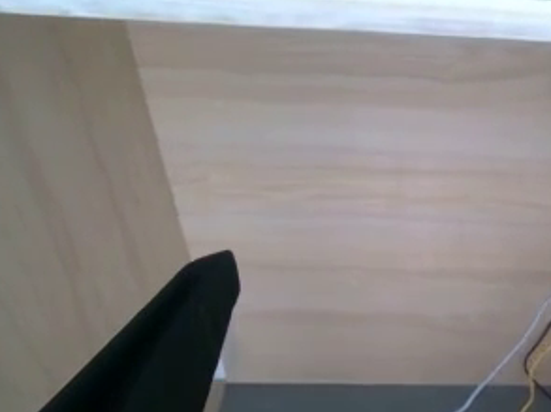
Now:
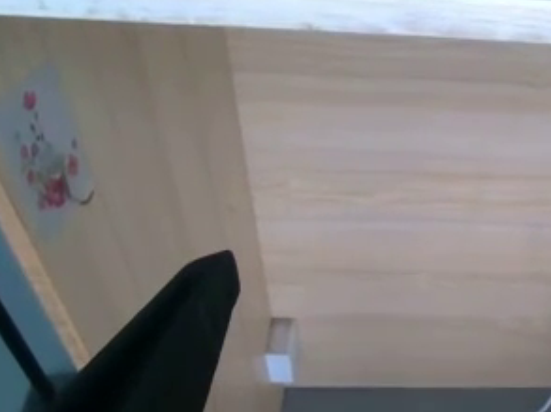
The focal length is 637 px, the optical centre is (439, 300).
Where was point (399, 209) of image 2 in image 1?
[319, 204]
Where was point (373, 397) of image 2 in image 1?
[314, 393]
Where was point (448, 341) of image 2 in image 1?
[384, 337]
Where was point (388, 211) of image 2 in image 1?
[308, 206]
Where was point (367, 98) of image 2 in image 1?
[273, 93]
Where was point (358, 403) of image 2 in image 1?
[298, 398]
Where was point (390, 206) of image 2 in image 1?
[309, 200]
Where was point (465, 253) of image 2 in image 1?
[390, 248]
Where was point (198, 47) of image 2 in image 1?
[81, 40]
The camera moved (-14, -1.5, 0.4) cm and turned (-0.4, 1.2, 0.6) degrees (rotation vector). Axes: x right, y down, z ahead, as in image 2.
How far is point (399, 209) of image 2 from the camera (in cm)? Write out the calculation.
Same point in image 1: (319, 204)
Lens distortion: small
Without the rotation = (319, 204) rotated by (0.4, -1.2, -0.6) degrees = (304, 200)
Parallax in x = 304 - 399 = -95 px
Pixels from centre = 304 - 439 = -135 px
Depth = (focal length * move right - pixels from centre * move ahead) / parallax = (637 * (-14) - (-135) * 0.4) / (-95) = (-8918 - (-54)) / (-95) = -8864 / (-95) = 93.3 cm
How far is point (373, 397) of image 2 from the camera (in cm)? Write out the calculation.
Same point in image 1: (314, 393)
Lens distortion: small
Without the rotation = (314, 393) rotated by (0.4, -1.2, -0.6) degrees = (301, 390)
Parallax in x = 301 - 373 = -72 px
Pixels from centre = 301 - 439 = -138 px
Depth = (focal length * move right - pixels from centre * move ahead) / parallax = (637 * (-14) - (-138) * 0.4) / (-72) = (-8918 - (-55.2)) / (-72) = -8862.8 / (-72) = 123.1 cm
